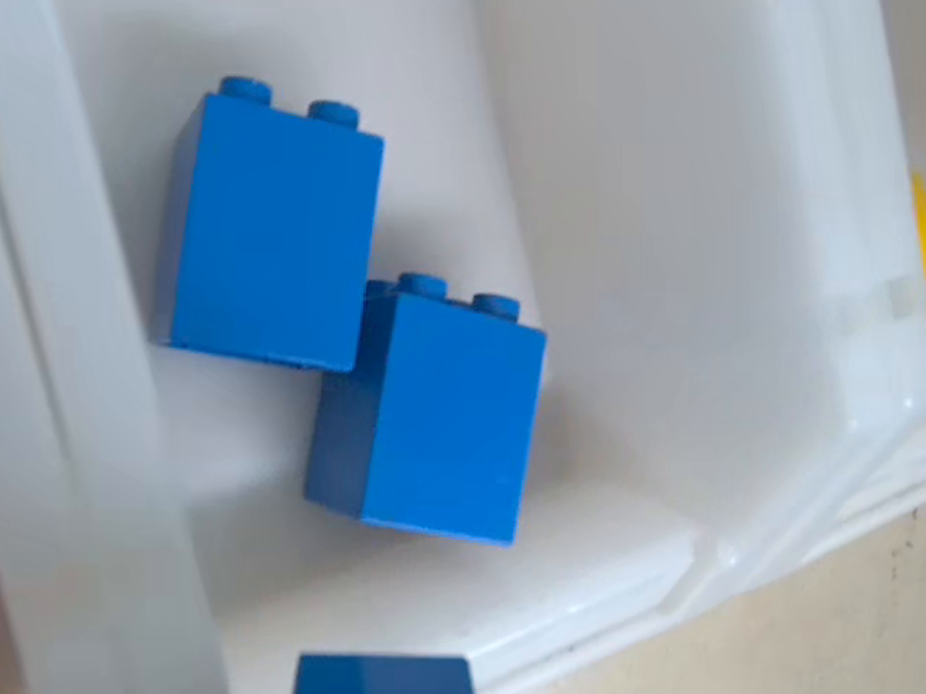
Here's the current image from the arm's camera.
**With an aperture of 7 centimetres, is the gripper too narrow for the blue lego at 270,212?**
no

**Must the blue lego at 270,212 go left or right to be in the horizontal centre of the picture?**
right

